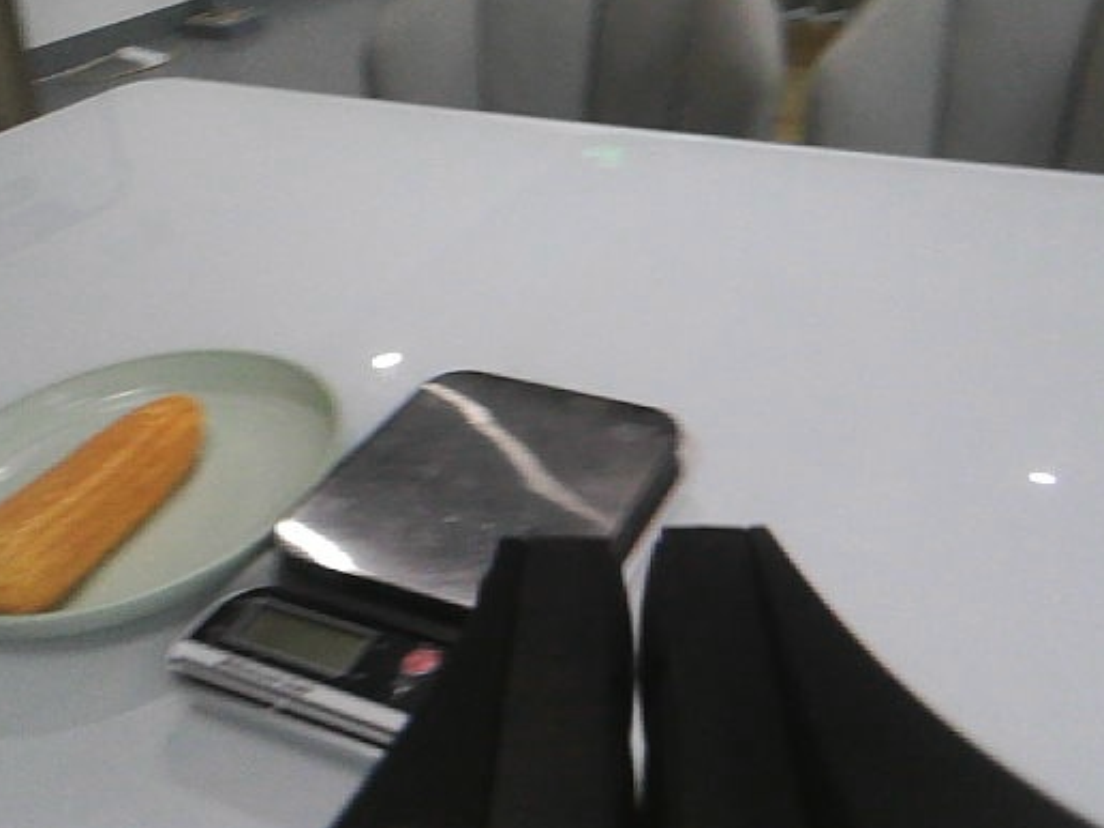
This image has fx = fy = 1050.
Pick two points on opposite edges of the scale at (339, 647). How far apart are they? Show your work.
True span ≈ 20.2 cm
Edge pixels: (254, 716), (602, 399)
Span in pixels = sqrt((602 - 254)^2 + (716 - 399)^2) = 471 px
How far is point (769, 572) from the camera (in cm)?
10.3
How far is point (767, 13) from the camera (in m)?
1.084
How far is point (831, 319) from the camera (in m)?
0.639
